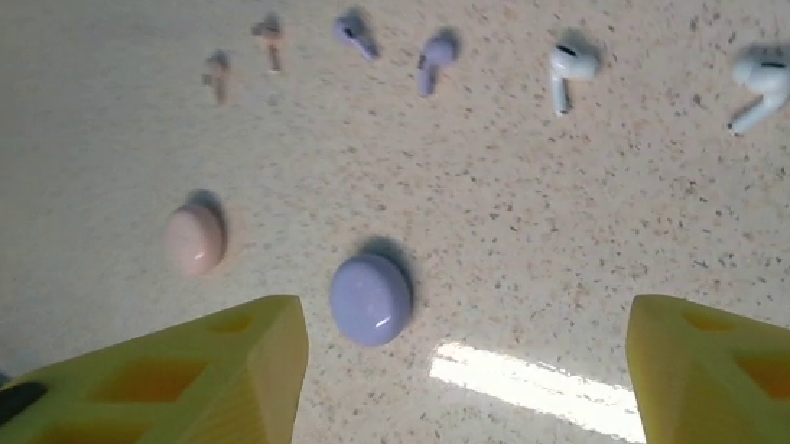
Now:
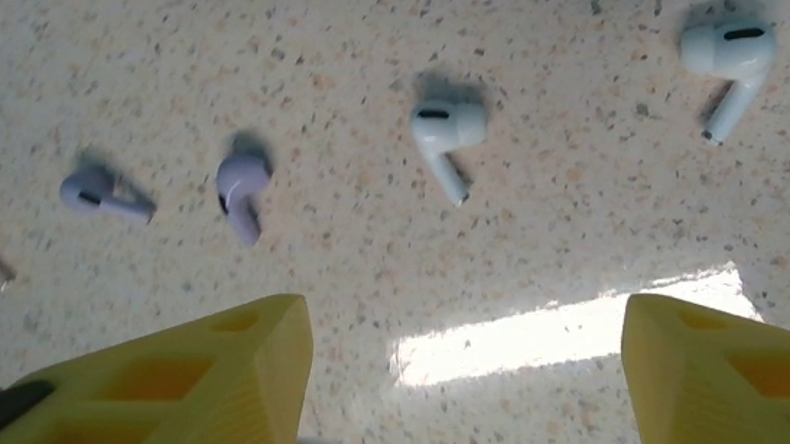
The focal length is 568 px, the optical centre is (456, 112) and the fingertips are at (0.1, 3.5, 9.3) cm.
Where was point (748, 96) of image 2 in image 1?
[768, 111]
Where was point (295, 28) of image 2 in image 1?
out of view
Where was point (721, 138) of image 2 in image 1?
[738, 130]
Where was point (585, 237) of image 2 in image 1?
[628, 170]
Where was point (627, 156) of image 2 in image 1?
[675, 127]
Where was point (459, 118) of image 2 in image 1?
[581, 60]
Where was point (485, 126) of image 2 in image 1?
[595, 73]
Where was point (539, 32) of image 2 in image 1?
[652, 28]
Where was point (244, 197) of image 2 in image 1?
[433, 66]
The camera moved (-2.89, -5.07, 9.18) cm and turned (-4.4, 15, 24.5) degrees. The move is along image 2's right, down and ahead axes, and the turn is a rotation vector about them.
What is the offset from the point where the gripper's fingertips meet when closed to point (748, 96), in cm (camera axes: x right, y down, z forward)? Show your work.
In image 1: (768, 111)
Lens distortion: small
With the camera's turn undone = (768, 111) rotated by (4.4, -15, -24.5) degrees = (567, -18)
Shift in x = 567 − 748 = -181 px
Pixels from centre = 567 − 456 = 111 px
Depth = (focal length × move right − pixels from centre × move ahead) / shift = (568 × (-2.89) − 111 × 9.18) / (-181) = (-1641.52 − 1018.98) / (-181) = -2660.5 / (-181) = 14.7 cm
Right of the camera = (x − centre x) × depth / focal length = (748 − 456) × 14.7 / 568 = 7.6 cm
Down from the camera = (y − centre y) × depth / focal length = (96 − 112) × 14.7 / 568 = -0.4 cm
Offset = (right, down, depth) − fingertips = (7.6, -0.4, 14.7) − (0.1, 3.5, 9.3) = (7.5, -3.9, 5.4) cm
Between the fingers? no
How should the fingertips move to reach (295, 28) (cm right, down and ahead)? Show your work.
In image 1: out of view, so can't triangulate
Depth ≈ 17.6 cm
Right of the camera = (x − centre x) × depth / focal length = (295 − 456) × 17.6 / 568 = -5.0 cm
Down from the camera = (y − centre y) × depth / focal length = (28 − 112) × 17.6 / 568 = -2.6 cm
Offset = (right, down, depth) − fingertips = (-5.0, -2.6, 17.6) − (0.1, 3.5, 9.3) = (-5.1, -6.1, 8.3) cm
Between the fingers? no
